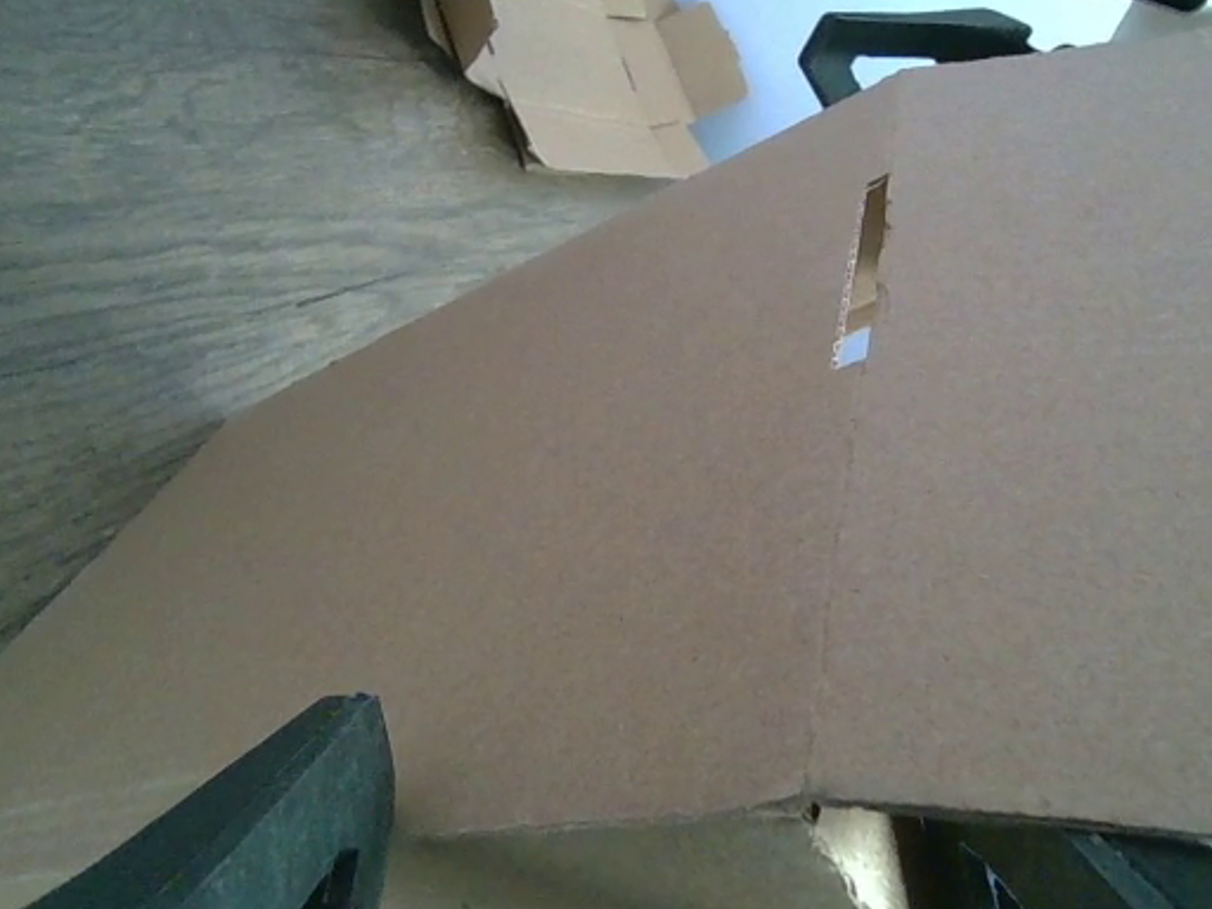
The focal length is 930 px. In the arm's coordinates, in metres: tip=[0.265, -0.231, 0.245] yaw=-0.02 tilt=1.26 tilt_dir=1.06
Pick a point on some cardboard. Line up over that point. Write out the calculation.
Cardboard: pixel (1054, 559)
Spot straight below the gripper: (657, 746)
Error right in the image: about -0.004 m
Error up in the image: about 0.008 m
Image right, in the arm's axes = (cos(yaw), sin(yaw)) = (cos(-0.02), sin(-0.02)) = (1.000, -0.020)
Image up, in the arm's axes = (-sin(yaw), cos(yaw)) = (0.020, 1.000)
Move = error right * image right + error up * image up = -0.004 * (1.000, -0.020) + 0.008 * (0.020, 1.000) = (-0.004, 0.008) m
New position = tip + move = (0.265, -0.231) + (-0.004, 0.008) = (0.261, -0.223) m
Distance to move = sqrt((-0.004)^2 + 0.008^2) = 0.009 m
Lined up already (within 0.02 m)? 0.009 < 0.02, so yes
